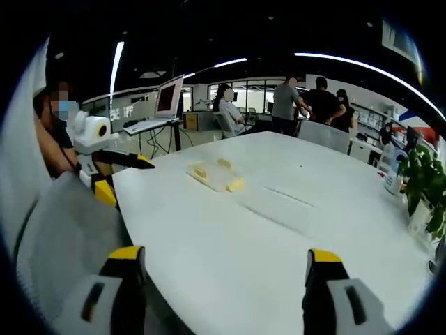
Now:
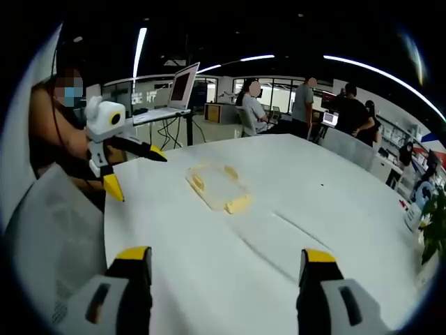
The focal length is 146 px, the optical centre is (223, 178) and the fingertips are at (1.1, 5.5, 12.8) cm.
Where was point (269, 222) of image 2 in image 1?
[263, 194]
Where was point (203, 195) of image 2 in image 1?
[206, 181]
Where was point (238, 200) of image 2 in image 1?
[235, 182]
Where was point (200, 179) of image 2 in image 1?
[202, 169]
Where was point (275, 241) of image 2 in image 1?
[272, 206]
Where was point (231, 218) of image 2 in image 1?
[232, 194]
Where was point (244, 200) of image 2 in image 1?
[240, 181]
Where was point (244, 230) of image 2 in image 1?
[244, 201]
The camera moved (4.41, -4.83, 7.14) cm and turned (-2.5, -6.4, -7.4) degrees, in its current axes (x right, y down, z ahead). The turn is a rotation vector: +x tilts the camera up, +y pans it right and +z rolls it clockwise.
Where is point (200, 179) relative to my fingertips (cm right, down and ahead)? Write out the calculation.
Match in image 1: (202, 169)
Lens distortion: small
Corrected for the turn = (202, 169) rotated by (2.5, 6.4, 7.4) degrees = (220, 161)
Parallax in x = 220 − 200 = 20 px
Pixels from centre = 220 − 223 = -3 px
Depth = (focal length × move right − pixels from centre × move ahead) ÷ parallax = (146 × 4.41 − (-3) × 7.14) ÷ 20 = (643.86 − (-21.42)) ÷ 20 = 665.28 ÷ 20 = 33.3 cm
Right of the camera ≈ -5.4 cm
Down from the camera ≈ 0.1 cm
Offset = (right, down, depth) − fingertips = (-5.4, 0.1, 33.3) − (1.1, 5.5, 12.8) = (-6.5, -5.4, 20.5) cm
If I closed now, would that point be between the fingertips? no
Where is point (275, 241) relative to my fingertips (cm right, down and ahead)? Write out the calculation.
Match in image 1: (272, 206)
Lens distortion: too large to triangulate
Estimated depth ≈ 23.4 cm
Right of the camera ≈ 9.3 cm
Down from the camera ≈ 11.3 cm
Offset = (right, down, depth) − fingertips = (9.3, 11.3, 23.4) − (1.1, 5.5, 12.8) = (8.2, 5.8, 10.6) cm
If I closed now, would that point be between the fingertips? no
